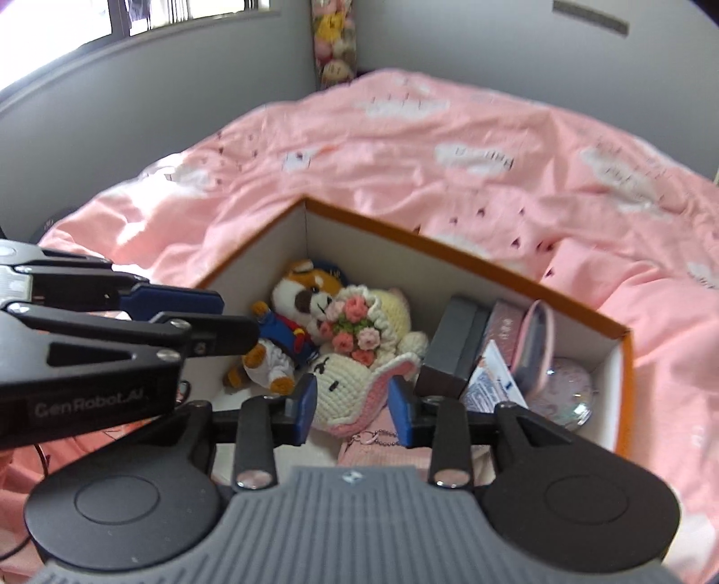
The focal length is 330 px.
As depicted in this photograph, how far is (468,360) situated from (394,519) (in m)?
0.194

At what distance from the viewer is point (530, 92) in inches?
55.32

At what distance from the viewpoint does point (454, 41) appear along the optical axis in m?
1.433

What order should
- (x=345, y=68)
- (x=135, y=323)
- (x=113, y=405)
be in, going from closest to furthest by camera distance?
(x=113, y=405)
(x=135, y=323)
(x=345, y=68)

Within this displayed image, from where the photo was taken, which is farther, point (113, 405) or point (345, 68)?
point (345, 68)

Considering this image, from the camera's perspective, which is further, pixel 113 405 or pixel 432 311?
pixel 432 311

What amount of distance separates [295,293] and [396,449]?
0.486 feet

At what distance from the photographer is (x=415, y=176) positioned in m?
0.492

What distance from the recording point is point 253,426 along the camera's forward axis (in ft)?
0.262

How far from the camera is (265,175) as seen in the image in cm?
49.6

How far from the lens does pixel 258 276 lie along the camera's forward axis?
26.8 cm

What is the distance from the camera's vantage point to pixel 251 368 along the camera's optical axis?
0.242 metres

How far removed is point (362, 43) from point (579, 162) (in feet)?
6.253

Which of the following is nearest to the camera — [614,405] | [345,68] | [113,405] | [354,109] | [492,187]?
[113,405]

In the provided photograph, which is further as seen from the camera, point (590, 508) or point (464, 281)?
point (464, 281)

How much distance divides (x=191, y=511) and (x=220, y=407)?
24.2cm

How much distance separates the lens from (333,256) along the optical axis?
31.1 cm

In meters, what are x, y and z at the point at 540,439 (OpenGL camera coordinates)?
(0.048, -0.035, -0.072)

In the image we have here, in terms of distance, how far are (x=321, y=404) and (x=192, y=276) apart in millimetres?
179

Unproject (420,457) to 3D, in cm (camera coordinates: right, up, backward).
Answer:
(4.7, -11.1, -22.0)

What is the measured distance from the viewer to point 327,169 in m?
0.458

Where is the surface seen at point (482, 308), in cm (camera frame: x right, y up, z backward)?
(10.2, -0.5, -25.5)

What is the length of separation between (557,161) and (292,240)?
54.1cm
